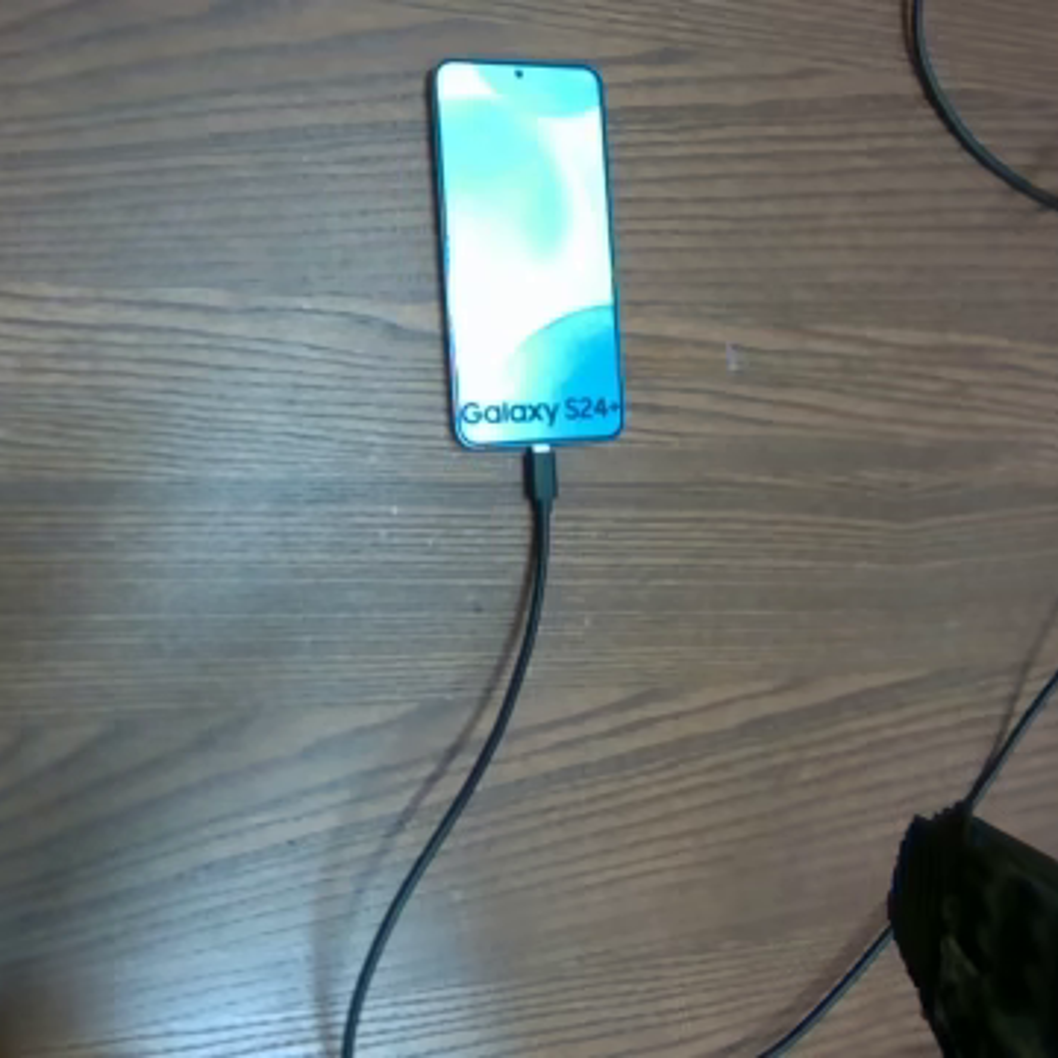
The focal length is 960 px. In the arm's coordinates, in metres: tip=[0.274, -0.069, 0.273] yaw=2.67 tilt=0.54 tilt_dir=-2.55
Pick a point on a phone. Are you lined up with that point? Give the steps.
Phone: at (524, 201)
Where the gripper would land: (190, 621)
Gap right in the image ≈ 0.132 m
Gap up in the image ≈ 0.173 m
Image right, in the arm's axes = (cos(yaw), sin(yaw)) = (cos(2.67), sin(2.67)) = (-0.891, 0.454)
Image up, in the arm's axes = (-sin(yaw), cos(yaw)) = (-0.454, -0.891)
Move = gap right × image right + gap up × image up = 0.132 × (-0.891, 0.454) + 0.173 × (-0.454, -0.891) = (-0.196, -0.094) m
Target = tip + move = (0.274, -0.069) + (-0.196, -0.094) = (0.078, -0.163) m
Length of the move = √((-0.196)² + (-0.094)²) = 0.217 m
Lined up (within 0.02 m)? 0.217 ≥ 0.02, so no
